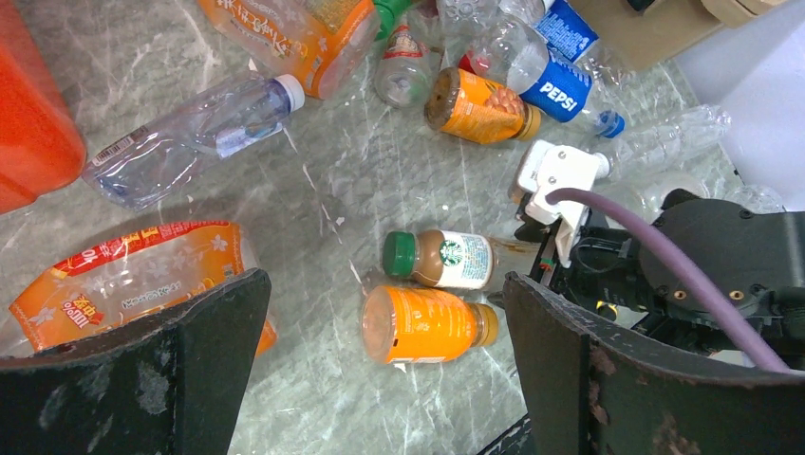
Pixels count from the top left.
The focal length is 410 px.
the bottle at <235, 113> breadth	5.0 centimetres
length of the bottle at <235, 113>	17.5 centimetres
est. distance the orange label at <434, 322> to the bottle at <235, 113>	23.2 centimetres
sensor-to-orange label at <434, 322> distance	32.8 centimetres
